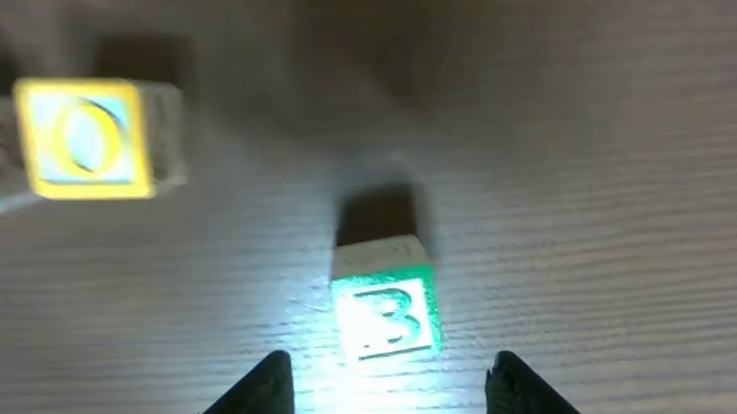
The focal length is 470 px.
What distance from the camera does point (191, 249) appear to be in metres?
0.157

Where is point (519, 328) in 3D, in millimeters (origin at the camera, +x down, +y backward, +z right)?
(45, -167, 55)

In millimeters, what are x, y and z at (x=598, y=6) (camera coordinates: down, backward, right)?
(-63, -143, 72)

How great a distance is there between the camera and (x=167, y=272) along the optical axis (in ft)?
0.519

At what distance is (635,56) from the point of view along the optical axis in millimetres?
147

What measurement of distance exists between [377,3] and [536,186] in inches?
3.08

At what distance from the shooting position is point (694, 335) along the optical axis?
0.170 m

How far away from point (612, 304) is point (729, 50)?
94mm

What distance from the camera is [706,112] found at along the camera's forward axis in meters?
0.152

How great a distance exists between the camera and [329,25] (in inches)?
5.61

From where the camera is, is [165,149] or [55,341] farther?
[55,341]

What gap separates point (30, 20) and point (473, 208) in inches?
5.76

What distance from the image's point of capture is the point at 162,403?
169 millimetres

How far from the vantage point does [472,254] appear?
0.526 feet

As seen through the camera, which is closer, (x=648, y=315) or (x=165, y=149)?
(x=165, y=149)

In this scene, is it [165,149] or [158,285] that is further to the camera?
[158,285]

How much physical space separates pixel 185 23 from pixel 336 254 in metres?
0.084

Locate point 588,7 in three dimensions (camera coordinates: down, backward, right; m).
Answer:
(-0.063, -0.143, 0.069)

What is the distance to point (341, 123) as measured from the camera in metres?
0.149

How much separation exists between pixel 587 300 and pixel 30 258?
0.191m

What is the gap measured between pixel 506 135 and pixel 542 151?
0.045 feet
